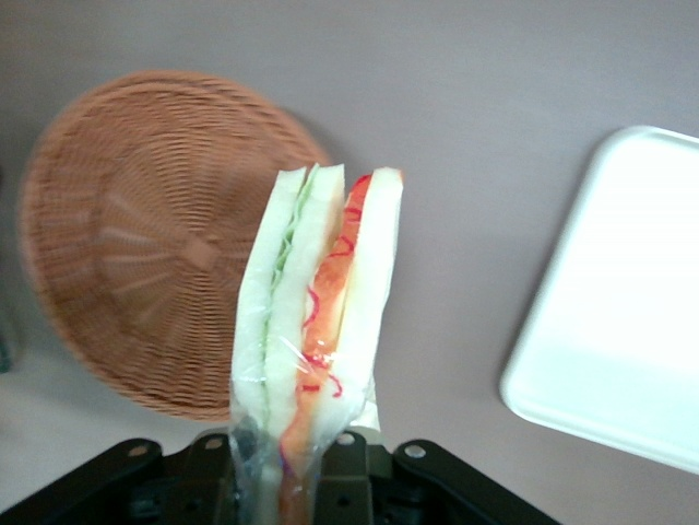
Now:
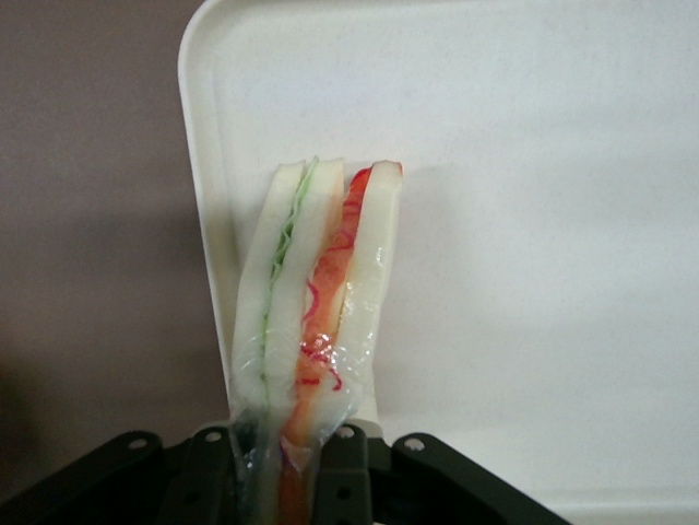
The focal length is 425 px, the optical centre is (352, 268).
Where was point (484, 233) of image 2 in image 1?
out of view
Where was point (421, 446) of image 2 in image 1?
on the gripper
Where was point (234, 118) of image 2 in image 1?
[608, 179]
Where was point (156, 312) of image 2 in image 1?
[504, 262]
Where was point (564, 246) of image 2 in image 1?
out of view
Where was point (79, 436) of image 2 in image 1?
[415, 315]
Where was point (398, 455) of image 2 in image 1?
on the gripper
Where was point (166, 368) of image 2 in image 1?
[490, 294]
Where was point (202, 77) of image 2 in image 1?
[605, 153]
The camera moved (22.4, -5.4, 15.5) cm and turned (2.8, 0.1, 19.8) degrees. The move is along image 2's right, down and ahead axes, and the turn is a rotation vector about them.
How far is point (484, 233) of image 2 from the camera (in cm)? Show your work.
In image 1: out of view, so can't triangulate
Depth by eye ≈ 19.6 cm
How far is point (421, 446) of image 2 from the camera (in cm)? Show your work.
In image 1: it moves with the camera, so can't triangulate
Depth by eye ≈ 10.1 cm
